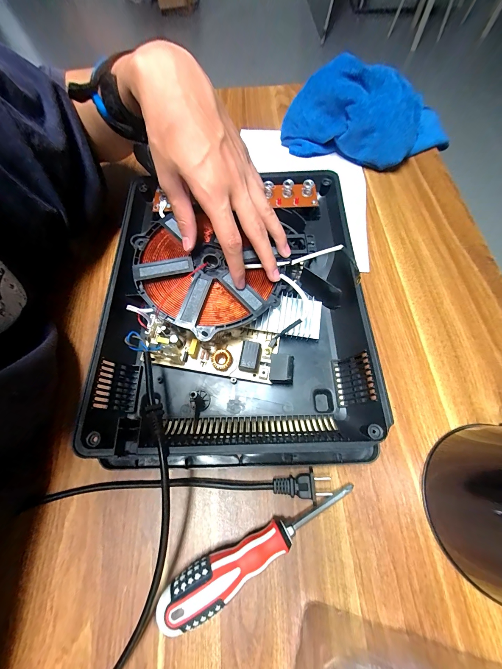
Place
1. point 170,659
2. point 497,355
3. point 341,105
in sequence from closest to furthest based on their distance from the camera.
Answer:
point 170,659 → point 497,355 → point 341,105

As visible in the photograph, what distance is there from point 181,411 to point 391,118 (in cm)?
49.3

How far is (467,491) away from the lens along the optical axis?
0.230m

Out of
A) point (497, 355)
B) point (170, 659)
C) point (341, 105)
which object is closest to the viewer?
point (170, 659)

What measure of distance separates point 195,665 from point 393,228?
1.692 ft

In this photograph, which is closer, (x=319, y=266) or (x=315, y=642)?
(x=315, y=642)

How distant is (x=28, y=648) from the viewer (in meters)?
0.219

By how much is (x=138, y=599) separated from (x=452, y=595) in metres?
0.269

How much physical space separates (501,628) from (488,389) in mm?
203

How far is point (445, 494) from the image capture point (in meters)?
0.248

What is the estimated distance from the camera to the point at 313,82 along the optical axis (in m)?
0.408

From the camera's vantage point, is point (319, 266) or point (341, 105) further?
point (341, 105)

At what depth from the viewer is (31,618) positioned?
8.92 inches

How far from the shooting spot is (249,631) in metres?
0.219

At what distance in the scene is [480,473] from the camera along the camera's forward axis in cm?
22.3

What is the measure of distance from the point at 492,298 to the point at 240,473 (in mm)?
371

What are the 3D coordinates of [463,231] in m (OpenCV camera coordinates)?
(0.298, -0.145, 0.374)

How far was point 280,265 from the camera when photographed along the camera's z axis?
0.295 meters

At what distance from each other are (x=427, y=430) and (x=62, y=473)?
0.376 m

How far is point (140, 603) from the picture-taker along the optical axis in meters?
0.228

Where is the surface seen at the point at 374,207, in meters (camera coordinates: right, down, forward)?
(0.184, -0.189, 0.396)

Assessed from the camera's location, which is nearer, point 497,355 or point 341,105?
point 497,355

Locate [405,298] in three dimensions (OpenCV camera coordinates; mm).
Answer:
(197, -46, 340)
